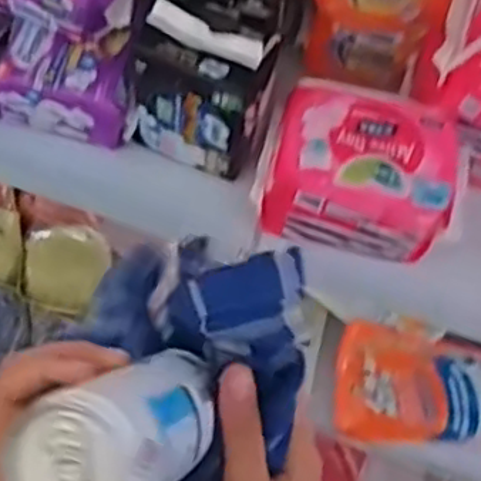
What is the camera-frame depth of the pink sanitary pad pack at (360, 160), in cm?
61.2
